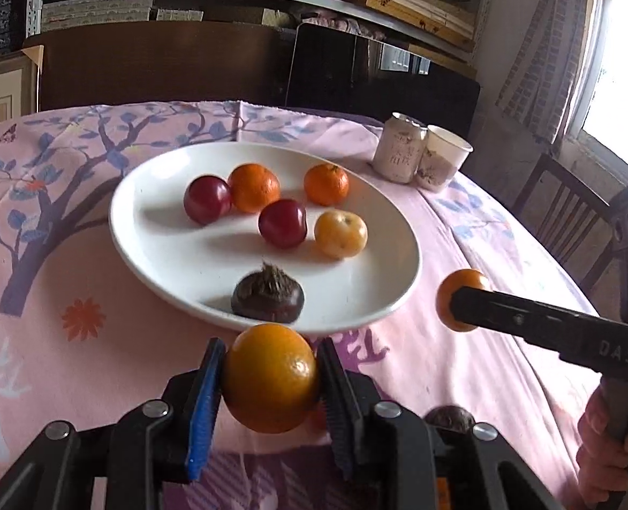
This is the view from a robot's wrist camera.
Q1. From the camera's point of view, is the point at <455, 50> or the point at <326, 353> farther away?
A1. The point at <455, 50>, by depth.

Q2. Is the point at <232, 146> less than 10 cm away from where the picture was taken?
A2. No

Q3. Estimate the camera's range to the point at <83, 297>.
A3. Estimated at 18.1 cm.

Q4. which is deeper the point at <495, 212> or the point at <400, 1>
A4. My answer is the point at <400, 1>.

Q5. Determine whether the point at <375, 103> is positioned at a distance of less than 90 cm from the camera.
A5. No

